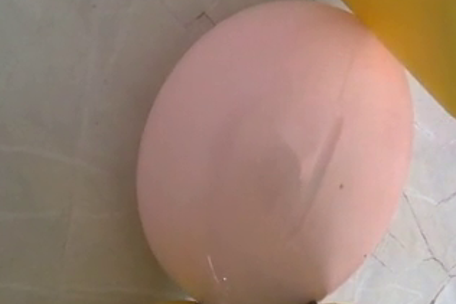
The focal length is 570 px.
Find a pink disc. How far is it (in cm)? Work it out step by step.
Position in the image: (274, 159)
Edges: (164, 267), (385, 47)
Size in pixels = √((385 − 164)² + (267 − 47)²) = 312 px
Physical size ≈ 4.4 cm
Distance from the camera = focal length × physical size / size in pixels = 570 × 4.4 / 312 = 8.0 cm
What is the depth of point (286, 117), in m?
0.07
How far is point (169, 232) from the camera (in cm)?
7.5
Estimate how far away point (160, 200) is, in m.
0.07
